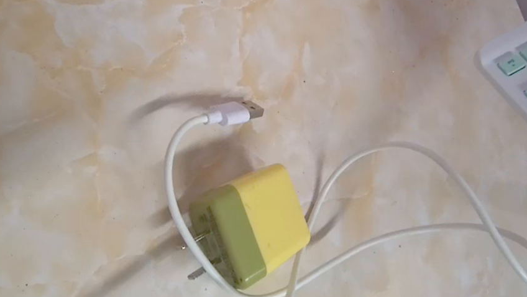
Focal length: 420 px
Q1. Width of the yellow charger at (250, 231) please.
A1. About 5.0 cm.

